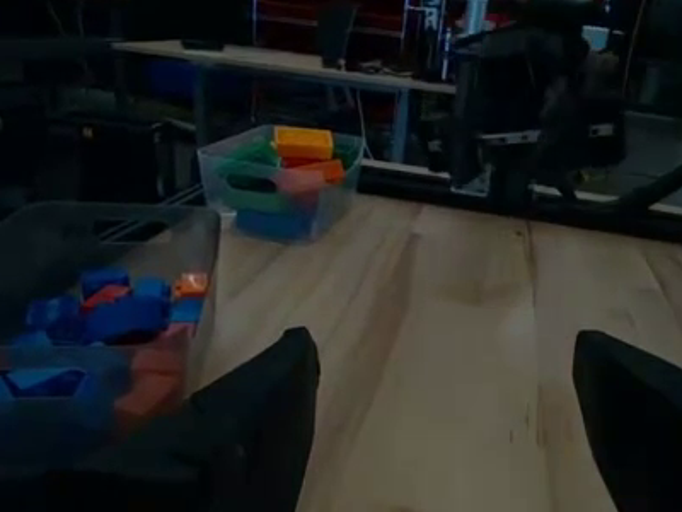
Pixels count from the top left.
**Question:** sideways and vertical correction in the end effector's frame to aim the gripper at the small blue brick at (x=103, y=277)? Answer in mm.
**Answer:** left by 229, then down by 89

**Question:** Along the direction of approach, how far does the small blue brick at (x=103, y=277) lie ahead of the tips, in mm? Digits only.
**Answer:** 273

